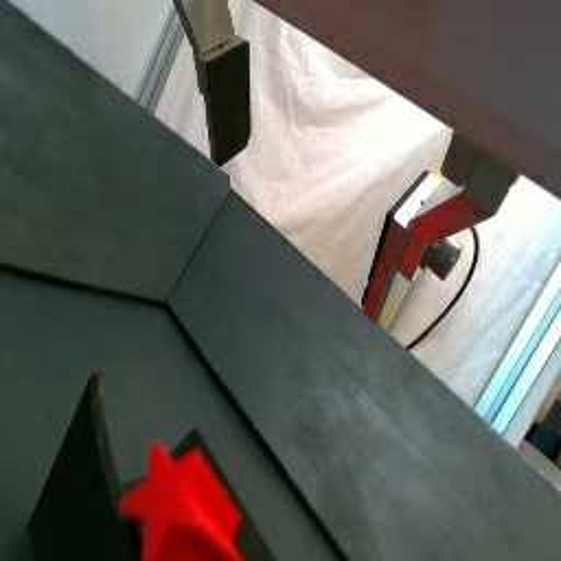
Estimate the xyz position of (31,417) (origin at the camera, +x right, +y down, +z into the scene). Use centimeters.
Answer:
(-16.3, 6.8, 22.9)

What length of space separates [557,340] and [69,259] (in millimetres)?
571

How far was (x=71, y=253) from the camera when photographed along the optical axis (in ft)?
1.21

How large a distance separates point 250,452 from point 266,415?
0.04 meters

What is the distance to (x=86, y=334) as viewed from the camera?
13.06 inches

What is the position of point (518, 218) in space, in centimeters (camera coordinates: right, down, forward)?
(34.3, -6.8, 47.7)

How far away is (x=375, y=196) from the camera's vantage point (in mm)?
571

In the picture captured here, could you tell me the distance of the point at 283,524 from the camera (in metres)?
0.31

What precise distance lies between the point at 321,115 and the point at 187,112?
402mm

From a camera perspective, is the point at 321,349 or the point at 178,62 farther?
the point at 178,62

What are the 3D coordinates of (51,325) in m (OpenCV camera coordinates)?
(-0.202, 0.029, 0.308)

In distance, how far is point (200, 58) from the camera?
12.5 centimetres

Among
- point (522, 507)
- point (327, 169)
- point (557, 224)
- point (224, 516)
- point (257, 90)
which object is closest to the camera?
point (224, 516)

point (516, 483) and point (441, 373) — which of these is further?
point (441, 373)

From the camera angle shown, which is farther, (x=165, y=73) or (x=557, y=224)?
(x=165, y=73)

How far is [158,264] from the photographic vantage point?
469 mm

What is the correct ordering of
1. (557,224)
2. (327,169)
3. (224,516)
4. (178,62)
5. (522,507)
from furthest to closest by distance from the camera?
(178,62) > (327,169) > (557,224) > (522,507) > (224,516)

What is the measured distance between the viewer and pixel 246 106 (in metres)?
0.14

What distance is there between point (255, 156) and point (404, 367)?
435mm

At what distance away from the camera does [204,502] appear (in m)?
0.16

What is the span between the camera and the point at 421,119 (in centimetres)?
55.5

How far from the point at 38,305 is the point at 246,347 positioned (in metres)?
0.23

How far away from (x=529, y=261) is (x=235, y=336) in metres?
0.41
